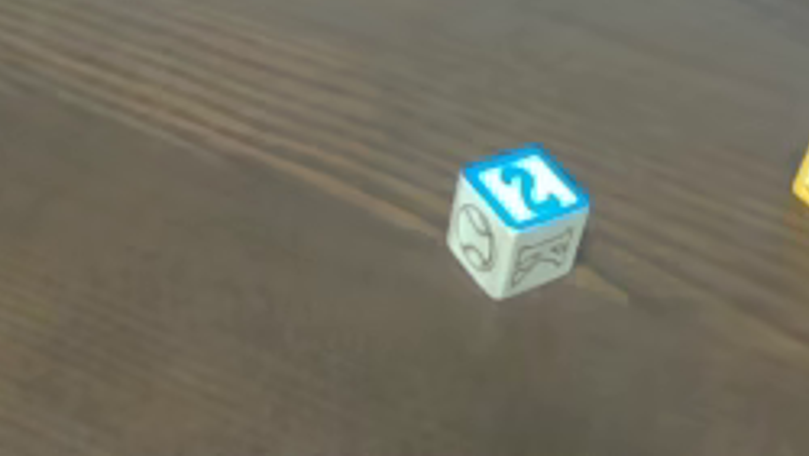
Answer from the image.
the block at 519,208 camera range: 30.3 cm
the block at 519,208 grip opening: 4.5 cm
